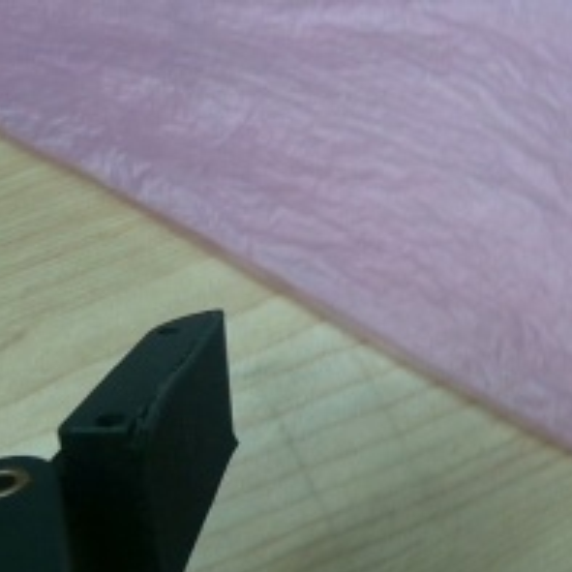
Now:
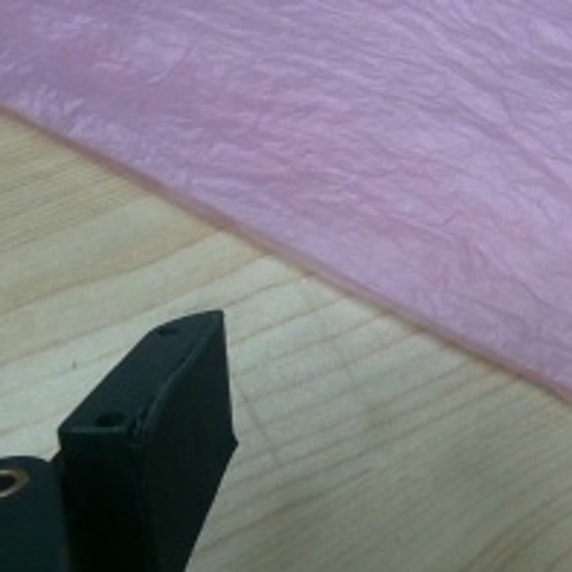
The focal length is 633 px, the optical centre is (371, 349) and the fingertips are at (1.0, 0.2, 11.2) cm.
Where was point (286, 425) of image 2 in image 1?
[340, 492]
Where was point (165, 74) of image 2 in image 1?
[227, 138]
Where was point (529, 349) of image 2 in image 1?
out of view
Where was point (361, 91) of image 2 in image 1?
[416, 158]
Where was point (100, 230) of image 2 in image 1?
[164, 291]
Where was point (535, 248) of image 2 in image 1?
out of view
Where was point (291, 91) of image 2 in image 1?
[349, 157]
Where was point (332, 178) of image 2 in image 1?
[388, 246]
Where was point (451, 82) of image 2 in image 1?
[504, 151]
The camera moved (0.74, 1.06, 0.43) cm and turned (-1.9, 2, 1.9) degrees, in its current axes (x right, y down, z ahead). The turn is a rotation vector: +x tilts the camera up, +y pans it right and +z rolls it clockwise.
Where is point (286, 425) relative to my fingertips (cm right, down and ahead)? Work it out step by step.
In image 1: (340, 492)
Lens distortion: small
Corrected for the turn = (340, 492) rotated by (1.9, -2, -1.9) degrees = (322, 472)
Shift in y = 472 - 425 = 47 px
Pixels from centre = 472 - 349 = 123 px
Depth = (focal length · move down - pixels from centre · move ahead) / shift = (633 · 1.06 - 123 · 0.43) / 47 = (670.98 - 52.89) / 47 = 618.09 / 47 = 13.2 cm
Right of the camera = (x - centre x) · depth / focal length = (286 - 371) · 13.2 / 633 = -1.8 cm
Down from the camera = (y - centre y) · depth / focal length = (425 - 349) · 13.2 / 633 = 1.6 cm
Offset = (right, down, depth) - fingertips = (-1.8, 1.6, 13.2) - (1.0, 0.2, 11.2) = (-2.8, 1.4, 2.0) cm
Would the fingertips close on that exact spot? no
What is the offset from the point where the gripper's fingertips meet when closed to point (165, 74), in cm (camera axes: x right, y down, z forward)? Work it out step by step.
In image 1: (227, 138)
Lens distortion: small
Corrected for the turn = (227, 138) rotated by (1.9, -2, -1.9) degrees = (194, 118)
Shift in y = 118 - 74 = 44 px
Pixels from centre = 118 - 349 = -231 px
Depth = (focal length · move down - pixels from centre · move ahead) / shift = (633 · 1.06 - (-231) · 0.43) / 44 = (670.98 - (-99.33)) / 44 = 770.31 / 44 = 17.5 cm
Right of the camera = (x - centre x) · depth / focal length = (165 - 371) · 17.5 / 633 = -5.7 cm
Down from the camera = (y - centre y) · depth / focal length = (74 - 349) · 17.5 / 633 = -7.6 cm
Offset = (right, down, depth) - fingertips = (-5.7, -7.6, 17.5) - (1.0, 0.2, 11.2) = (-6.7, -7.8, 6.3) cm
Would the fingertips close on that exact spot? no
